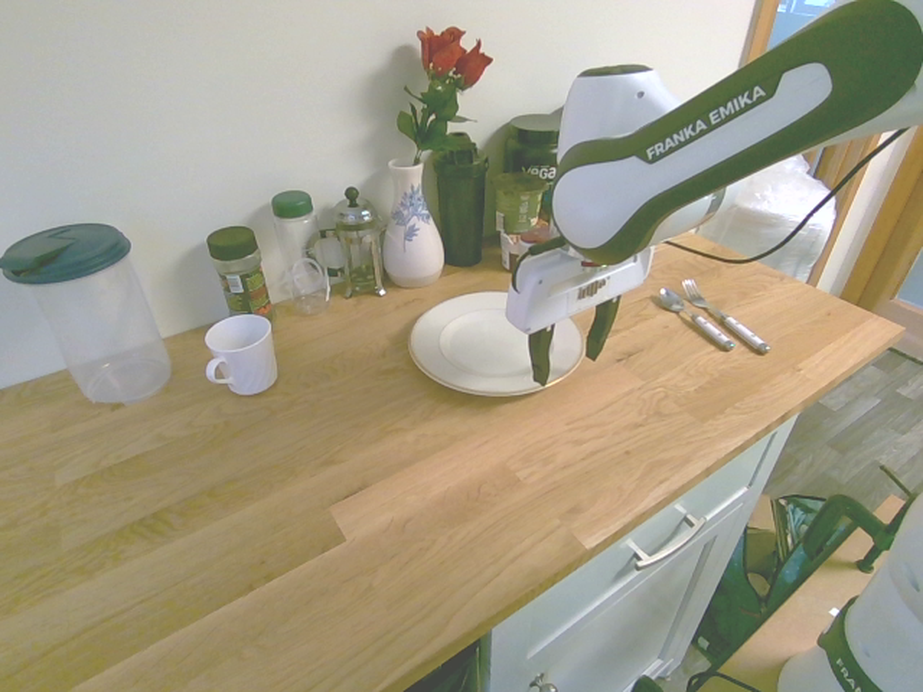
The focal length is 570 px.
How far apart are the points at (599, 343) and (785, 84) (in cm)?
42.1
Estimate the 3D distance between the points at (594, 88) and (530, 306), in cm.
21.3
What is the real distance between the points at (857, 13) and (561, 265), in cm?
32.2
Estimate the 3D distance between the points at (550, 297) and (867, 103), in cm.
33.3
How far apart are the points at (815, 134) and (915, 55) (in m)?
0.054
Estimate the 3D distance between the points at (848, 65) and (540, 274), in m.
0.311
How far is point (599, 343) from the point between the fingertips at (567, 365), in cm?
4.9
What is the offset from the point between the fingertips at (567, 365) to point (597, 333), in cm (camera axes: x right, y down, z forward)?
3.7, -4.0, -0.7
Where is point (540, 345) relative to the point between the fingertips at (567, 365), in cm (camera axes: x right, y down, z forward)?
-4.4, -2.6, -6.3
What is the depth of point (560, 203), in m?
0.460
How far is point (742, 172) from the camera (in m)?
0.362
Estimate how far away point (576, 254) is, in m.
0.589
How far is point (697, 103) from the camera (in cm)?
36.7
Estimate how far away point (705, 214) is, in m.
0.479
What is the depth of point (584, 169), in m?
0.434
